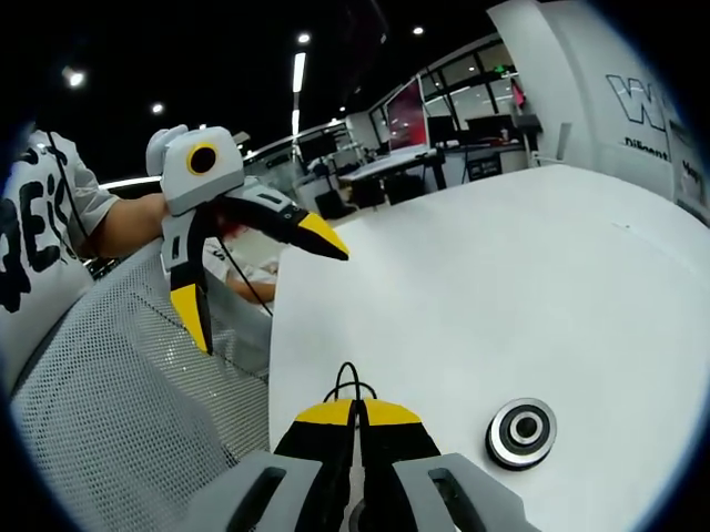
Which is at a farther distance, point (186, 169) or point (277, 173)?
point (277, 173)

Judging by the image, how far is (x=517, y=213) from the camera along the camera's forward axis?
1.131 ft

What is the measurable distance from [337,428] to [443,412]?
91 mm

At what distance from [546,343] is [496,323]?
50 mm

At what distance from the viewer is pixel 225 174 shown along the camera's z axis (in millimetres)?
166

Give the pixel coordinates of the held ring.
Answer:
[347,371]

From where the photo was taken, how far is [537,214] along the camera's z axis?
0.320 meters

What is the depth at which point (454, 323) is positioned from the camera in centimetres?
19.4

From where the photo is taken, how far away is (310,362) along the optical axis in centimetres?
20.6

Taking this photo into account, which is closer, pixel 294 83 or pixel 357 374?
pixel 357 374

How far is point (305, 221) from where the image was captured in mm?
177

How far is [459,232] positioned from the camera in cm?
34.2

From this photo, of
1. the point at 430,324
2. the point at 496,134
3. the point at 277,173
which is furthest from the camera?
the point at 277,173

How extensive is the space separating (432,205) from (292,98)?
4.133 m

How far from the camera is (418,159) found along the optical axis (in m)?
0.564

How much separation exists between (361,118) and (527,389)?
5645 millimetres

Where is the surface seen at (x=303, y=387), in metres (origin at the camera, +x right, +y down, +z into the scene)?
(-0.047, 0.091, 0.183)

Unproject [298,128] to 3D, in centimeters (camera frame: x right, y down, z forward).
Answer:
(-126.2, -326.7, 412.6)
